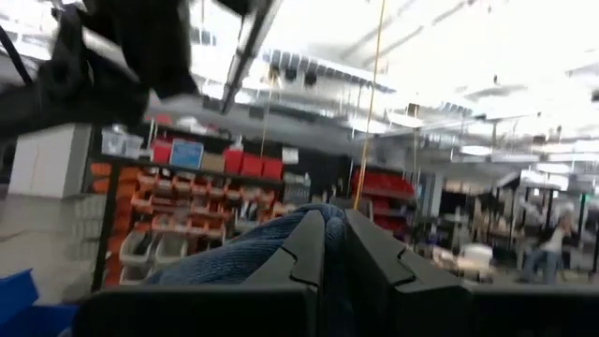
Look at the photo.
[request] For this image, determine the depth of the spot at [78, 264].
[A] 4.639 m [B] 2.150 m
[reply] B
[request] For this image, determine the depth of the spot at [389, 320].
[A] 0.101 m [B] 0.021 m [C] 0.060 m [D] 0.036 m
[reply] C
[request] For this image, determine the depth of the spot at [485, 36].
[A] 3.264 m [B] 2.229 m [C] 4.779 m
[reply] A
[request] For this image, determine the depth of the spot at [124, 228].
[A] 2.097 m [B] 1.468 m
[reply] A
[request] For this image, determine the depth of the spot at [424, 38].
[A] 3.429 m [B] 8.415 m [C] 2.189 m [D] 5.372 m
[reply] A
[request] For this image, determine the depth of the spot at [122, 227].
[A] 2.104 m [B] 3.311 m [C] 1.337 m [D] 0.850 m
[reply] A
